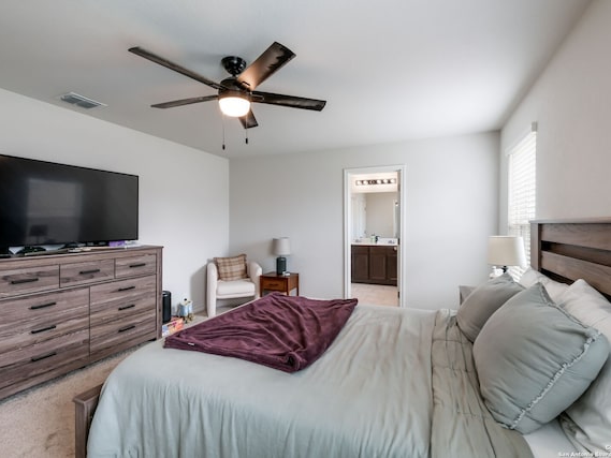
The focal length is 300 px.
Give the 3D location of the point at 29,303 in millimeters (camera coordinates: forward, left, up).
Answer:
(2303, 2136, -573)

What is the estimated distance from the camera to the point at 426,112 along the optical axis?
10.1 feet

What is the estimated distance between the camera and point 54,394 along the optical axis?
231 centimetres

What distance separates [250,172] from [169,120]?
1.89 metres

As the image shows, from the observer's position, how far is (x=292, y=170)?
4786 millimetres

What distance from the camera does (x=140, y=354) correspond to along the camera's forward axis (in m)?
1.59

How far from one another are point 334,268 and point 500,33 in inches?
133

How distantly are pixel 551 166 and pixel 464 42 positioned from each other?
3.44 feet

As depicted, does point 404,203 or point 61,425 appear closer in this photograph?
point 61,425

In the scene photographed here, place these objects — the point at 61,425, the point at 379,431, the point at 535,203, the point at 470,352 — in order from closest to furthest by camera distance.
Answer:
the point at 379,431 < the point at 470,352 < the point at 61,425 < the point at 535,203

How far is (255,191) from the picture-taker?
505 centimetres

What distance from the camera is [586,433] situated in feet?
3.00

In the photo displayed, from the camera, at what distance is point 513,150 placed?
306 cm

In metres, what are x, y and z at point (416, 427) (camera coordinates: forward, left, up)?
(1.01, -0.38, -0.68)

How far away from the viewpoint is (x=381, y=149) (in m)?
4.27

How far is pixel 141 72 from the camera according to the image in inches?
88.2

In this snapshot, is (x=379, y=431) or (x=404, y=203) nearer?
(x=379, y=431)

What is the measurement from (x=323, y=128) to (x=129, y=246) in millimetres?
2620

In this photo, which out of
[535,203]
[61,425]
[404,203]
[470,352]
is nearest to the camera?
[470,352]

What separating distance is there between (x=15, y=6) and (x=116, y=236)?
2.13 meters

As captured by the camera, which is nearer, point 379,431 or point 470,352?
point 379,431

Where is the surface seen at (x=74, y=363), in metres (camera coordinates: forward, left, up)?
(2.57, 2.00, -1.16)

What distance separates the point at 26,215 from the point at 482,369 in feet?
11.2
